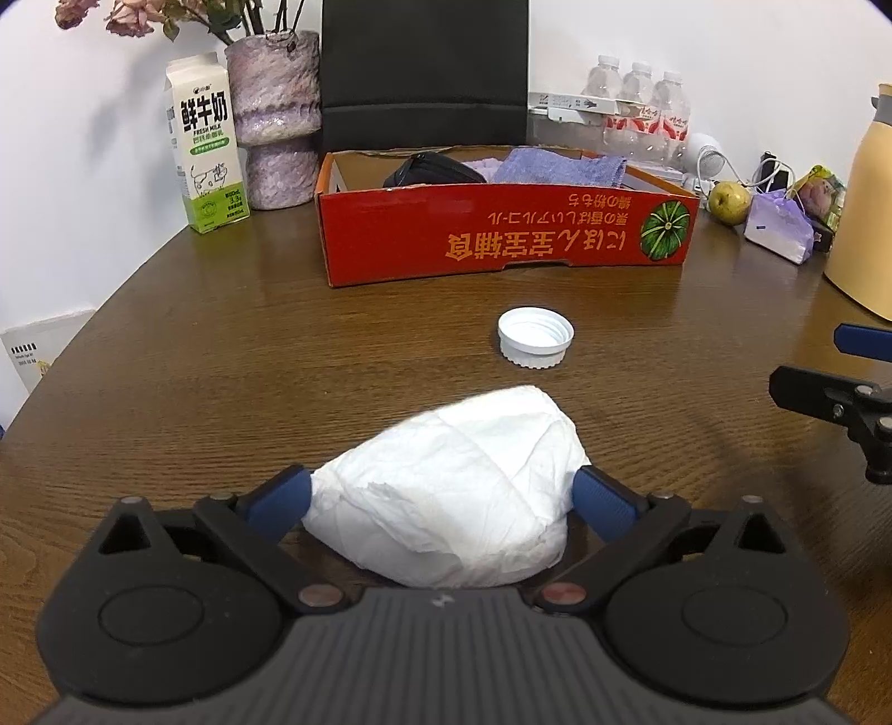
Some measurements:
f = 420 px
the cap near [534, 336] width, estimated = 3.9 centimeters.
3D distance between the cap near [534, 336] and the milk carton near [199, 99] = 45.6 centimeters.
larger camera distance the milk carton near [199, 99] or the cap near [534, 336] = The milk carton.
